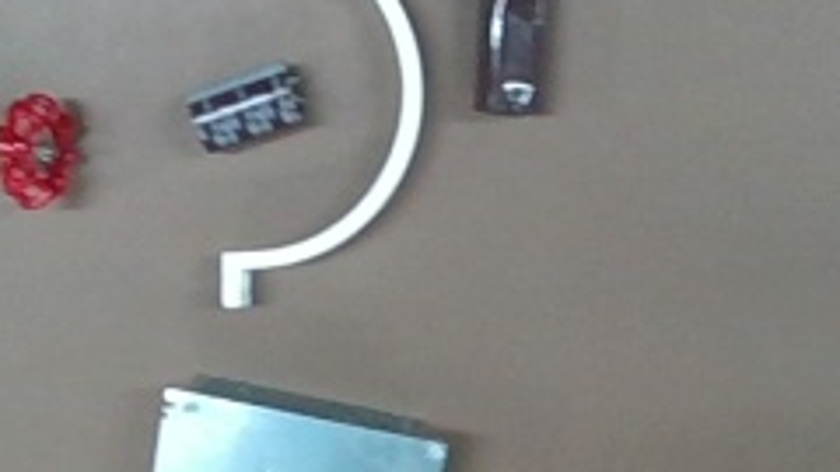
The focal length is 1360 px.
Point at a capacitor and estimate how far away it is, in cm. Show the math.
Location: (253, 110)
Edges: (194, 132), (304, 88)
Span in the image = √((304 - 194)² + (132 - 88)²) = 118 px
Physical span ≈ 5.3 cm
Distance = focal length · physical span / span in the image = 1360 · 5.3 / 118 = 61.1 cm
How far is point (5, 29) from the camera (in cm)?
63.3
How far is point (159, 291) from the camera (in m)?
0.650
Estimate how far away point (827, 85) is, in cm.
60.5
